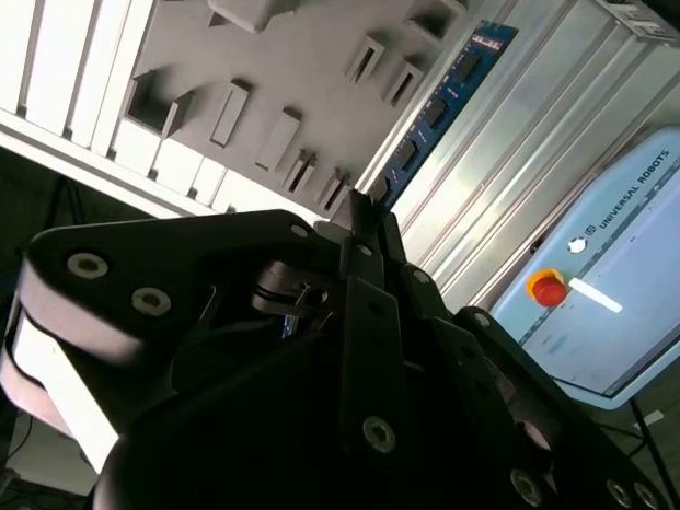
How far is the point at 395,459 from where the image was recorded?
6.4 centimetres

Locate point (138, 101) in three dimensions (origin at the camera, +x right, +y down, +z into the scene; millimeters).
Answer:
(-161, -123, 343)

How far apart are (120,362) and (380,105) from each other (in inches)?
13.33

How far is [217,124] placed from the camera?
1.192 feet

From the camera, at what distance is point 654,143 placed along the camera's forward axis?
356 mm

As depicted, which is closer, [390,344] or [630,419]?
[390,344]

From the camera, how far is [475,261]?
1.491 feet

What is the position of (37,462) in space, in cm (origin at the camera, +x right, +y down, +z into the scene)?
(-126.7, 87.0, 178.5)

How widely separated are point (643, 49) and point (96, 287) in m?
0.435

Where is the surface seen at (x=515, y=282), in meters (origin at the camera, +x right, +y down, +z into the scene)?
(0.174, 0.028, 0.431)

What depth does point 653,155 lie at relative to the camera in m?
0.360

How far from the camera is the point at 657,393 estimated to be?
173.8 centimetres

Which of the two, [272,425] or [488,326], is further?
[488,326]

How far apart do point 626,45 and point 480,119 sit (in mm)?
124

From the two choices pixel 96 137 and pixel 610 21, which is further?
pixel 96 137

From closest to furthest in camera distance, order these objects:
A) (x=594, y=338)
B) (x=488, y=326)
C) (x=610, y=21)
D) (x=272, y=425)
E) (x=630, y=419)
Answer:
(x=272, y=425) → (x=488, y=326) → (x=610, y=21) → (x=594, y=338) → (x=630, y=419)

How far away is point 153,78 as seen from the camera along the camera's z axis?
1.157 feet

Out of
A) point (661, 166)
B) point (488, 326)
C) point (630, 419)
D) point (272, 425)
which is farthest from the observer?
point (630, 419)

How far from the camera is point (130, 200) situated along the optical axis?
418 millimetres

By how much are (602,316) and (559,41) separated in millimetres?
281

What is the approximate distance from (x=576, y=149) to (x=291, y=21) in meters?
0.273

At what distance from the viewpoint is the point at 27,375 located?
0.267 feet

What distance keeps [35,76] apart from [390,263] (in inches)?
15.11
